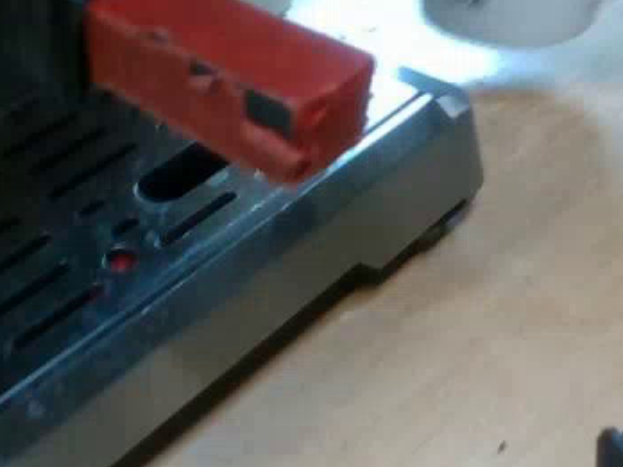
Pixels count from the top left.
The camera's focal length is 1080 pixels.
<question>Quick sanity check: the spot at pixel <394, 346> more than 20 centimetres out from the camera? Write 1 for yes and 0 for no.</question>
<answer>1</answer>
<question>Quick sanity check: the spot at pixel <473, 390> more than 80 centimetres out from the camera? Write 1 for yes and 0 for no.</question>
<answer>0</answer>
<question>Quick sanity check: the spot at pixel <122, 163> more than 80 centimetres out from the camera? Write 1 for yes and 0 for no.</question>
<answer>0</answer>
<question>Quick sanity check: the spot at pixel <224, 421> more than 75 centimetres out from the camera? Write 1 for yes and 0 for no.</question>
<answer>0</answer>
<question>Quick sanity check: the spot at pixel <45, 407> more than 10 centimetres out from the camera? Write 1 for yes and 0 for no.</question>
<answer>1</answer>
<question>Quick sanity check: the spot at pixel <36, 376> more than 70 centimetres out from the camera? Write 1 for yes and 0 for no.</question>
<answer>0</answer>
